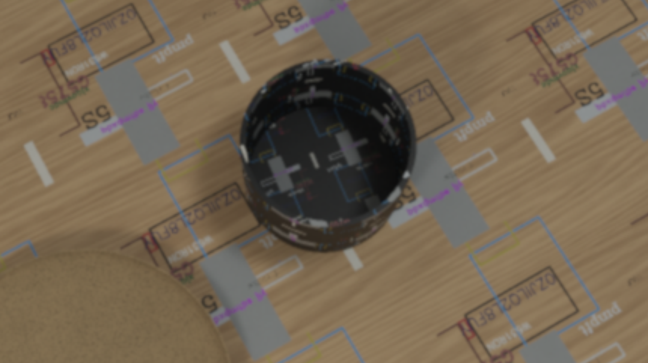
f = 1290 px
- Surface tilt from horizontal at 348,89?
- 88°.
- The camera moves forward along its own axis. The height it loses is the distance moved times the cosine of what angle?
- 17°.
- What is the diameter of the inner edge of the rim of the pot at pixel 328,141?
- 6 inches.
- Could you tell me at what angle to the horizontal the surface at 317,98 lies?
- 88°.
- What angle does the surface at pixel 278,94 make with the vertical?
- 1°.
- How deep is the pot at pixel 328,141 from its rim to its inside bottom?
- 4 inches.
